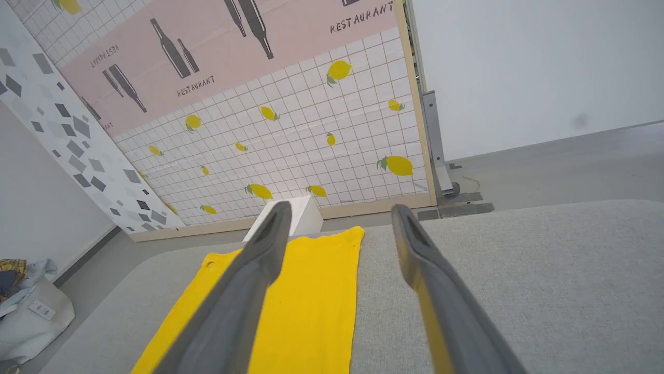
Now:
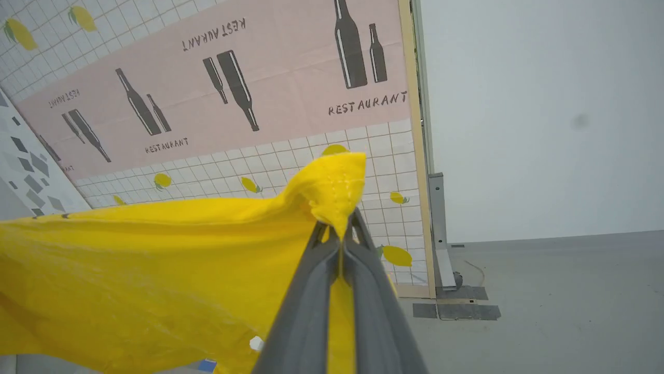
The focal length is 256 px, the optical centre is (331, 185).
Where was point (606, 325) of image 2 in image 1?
[588, 202]
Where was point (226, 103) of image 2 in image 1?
[244, 36]
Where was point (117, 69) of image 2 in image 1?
[152, 19]
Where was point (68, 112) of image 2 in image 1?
[108, 68]
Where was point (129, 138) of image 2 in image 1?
[162, 84]
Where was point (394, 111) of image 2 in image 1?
[384, 21]
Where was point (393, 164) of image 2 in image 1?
[388, 72]
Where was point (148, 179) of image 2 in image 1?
[180, 123]
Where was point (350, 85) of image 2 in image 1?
[346, 2]
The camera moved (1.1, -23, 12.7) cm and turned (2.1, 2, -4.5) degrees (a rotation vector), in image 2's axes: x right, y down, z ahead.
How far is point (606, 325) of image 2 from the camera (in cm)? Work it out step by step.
Same point in image 1: (588, 202)
Lens distortion: too large to triangulate
Depth by eye ≈ 62.4 cm
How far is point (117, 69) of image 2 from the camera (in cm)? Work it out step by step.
Same point in image 1: (152, 19)
Lens distortion: too large to triangulate
Depth by eye ≈ 64.6 cm
